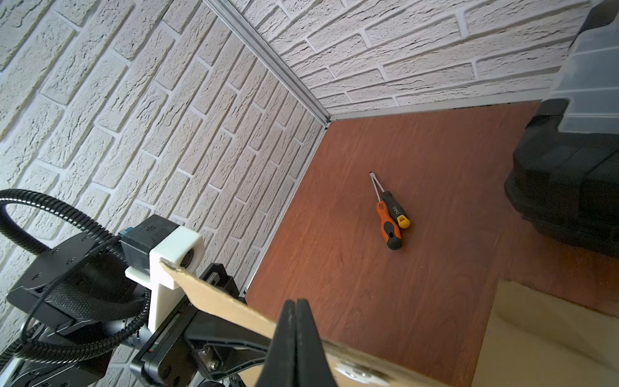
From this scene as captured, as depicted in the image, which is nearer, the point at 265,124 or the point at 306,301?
the point at 306,301

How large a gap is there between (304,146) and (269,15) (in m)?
0.37

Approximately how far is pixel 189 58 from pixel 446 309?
0.72 m

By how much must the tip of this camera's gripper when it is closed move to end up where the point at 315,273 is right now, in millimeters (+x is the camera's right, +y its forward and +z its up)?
(39, 423, -136)

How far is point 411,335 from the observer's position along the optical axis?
0.34 metres

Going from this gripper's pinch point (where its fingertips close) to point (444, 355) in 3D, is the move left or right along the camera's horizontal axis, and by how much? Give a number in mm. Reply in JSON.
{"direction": "right", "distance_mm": 202}

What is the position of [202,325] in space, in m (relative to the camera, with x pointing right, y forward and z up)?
(-0.083, 0.186, -0.109)

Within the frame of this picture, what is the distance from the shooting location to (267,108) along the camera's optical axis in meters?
0.69

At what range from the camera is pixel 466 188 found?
0.37m

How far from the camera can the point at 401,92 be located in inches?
21.12

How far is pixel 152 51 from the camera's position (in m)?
0.51

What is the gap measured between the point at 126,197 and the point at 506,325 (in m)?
0.73

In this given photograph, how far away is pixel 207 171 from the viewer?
0.62 m

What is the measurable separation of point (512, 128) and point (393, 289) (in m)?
0.32

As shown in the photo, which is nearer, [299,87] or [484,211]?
[484,211]

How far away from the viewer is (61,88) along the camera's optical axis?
1.422 feet

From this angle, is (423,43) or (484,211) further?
(423,43)

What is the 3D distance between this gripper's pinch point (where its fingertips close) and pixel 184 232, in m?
0.12

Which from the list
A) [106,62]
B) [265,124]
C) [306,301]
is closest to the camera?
[306,301]

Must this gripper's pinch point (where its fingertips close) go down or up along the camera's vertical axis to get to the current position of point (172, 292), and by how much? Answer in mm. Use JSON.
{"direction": "down", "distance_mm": 30}

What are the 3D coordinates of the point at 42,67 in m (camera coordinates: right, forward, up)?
(-0.491, 0.414, 0.219)

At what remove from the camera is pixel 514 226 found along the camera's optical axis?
0.31m

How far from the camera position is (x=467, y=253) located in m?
0.33

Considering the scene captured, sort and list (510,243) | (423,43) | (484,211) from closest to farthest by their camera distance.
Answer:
(510,243)
(484,211)
(423,43)

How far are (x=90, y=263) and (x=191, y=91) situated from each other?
503 mm

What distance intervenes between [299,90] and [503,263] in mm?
653

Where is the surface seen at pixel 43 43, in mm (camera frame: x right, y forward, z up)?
(-485, 409, 259)
